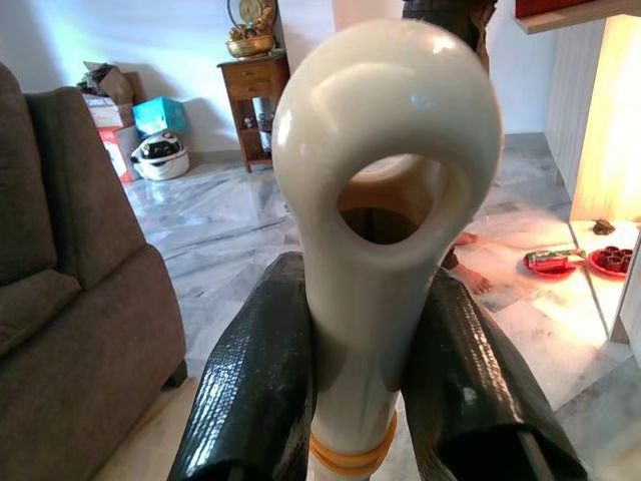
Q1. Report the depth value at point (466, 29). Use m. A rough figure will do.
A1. 1.04

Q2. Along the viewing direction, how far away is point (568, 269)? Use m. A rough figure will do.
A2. 1.36

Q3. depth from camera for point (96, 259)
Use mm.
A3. 869

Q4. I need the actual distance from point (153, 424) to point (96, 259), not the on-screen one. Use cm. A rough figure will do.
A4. 53

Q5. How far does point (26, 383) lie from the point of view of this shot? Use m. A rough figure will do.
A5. 0.77

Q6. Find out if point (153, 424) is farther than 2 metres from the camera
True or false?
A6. False

